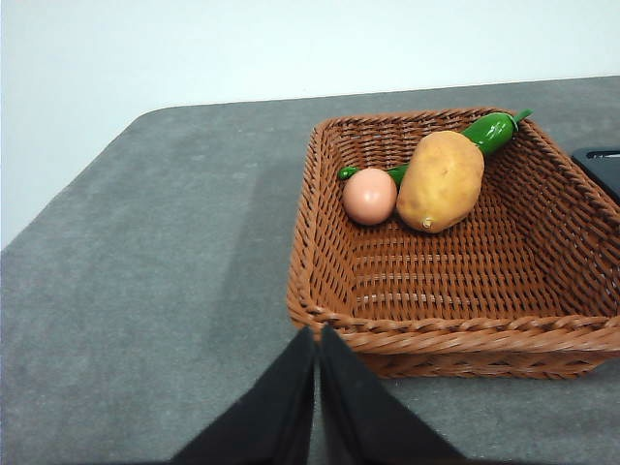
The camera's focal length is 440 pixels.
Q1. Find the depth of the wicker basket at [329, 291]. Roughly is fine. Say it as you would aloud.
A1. twenty-six centimetres

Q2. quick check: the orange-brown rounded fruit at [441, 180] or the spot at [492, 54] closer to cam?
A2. the orange-brown rounded fruit at [441, 180]

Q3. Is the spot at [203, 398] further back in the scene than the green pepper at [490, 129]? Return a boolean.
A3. false

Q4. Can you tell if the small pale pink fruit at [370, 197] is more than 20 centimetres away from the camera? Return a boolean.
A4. true

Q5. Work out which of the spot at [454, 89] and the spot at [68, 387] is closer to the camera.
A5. the spot at [68, 387]

